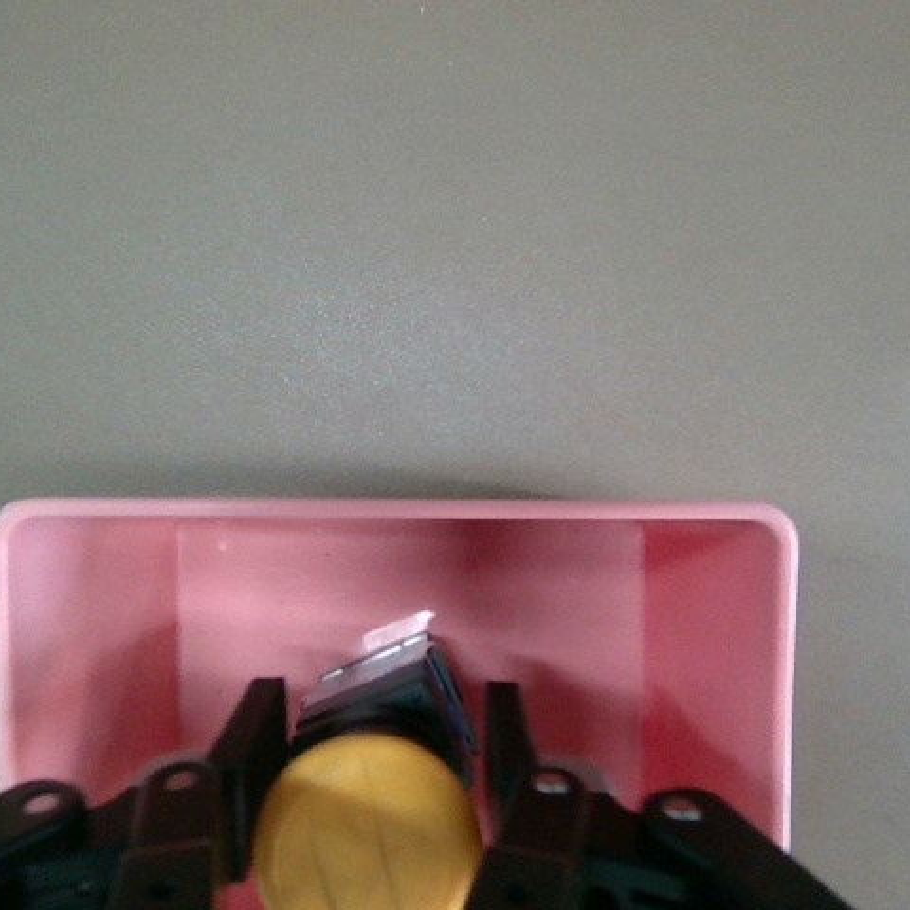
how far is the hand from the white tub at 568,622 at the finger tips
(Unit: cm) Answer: I can't spot any white tub.
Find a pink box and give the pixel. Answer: 395,512
